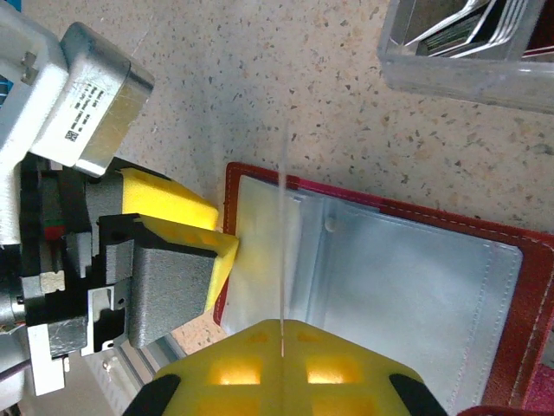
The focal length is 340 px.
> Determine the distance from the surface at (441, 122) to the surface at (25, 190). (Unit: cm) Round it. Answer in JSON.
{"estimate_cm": 17}
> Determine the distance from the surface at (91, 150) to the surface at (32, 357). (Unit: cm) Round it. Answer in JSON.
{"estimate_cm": 8}
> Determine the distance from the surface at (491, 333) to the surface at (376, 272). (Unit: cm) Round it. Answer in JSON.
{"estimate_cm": 4}
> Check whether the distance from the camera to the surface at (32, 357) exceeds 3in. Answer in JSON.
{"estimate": true}
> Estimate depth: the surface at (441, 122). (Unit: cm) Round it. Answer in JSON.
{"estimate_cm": 12}
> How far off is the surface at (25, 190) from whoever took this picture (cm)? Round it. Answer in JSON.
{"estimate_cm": 14}
